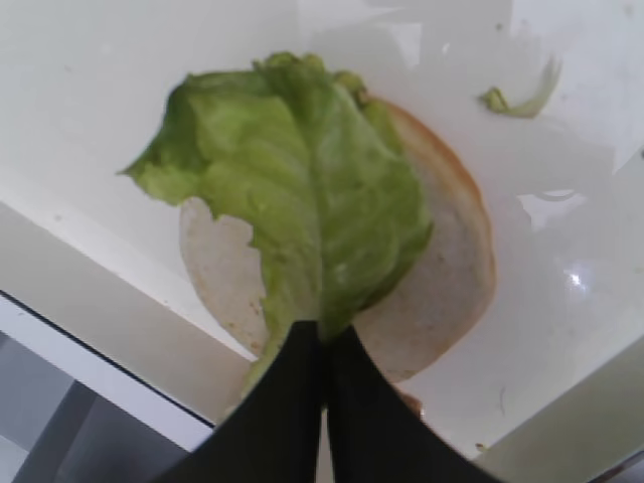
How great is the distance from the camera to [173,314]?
180 millimetres

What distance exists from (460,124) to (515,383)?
0.087 m

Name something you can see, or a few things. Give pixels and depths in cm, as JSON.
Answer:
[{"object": "lettuce", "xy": [302, 191], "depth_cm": 11.2}]

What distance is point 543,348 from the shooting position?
150 mm

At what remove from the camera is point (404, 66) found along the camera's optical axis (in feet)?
0.406

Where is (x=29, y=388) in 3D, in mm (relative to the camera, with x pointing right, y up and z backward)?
(-234, -129, -392)

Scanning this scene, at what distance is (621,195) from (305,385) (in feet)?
0.310

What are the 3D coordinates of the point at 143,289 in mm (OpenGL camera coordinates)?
(-66, -23, -179)

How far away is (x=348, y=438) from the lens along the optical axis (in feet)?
0.243

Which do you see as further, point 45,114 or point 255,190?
point 45,114

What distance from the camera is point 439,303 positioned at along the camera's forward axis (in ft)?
0.450

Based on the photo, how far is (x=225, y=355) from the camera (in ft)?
0.591

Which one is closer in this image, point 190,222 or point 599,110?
point 599,110

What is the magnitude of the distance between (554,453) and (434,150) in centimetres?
10.3

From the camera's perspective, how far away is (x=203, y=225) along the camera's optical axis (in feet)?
0.472

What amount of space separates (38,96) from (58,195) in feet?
0.111

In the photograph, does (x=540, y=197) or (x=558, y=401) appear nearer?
(x=540, y=197)

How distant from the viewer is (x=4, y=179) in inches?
6.75
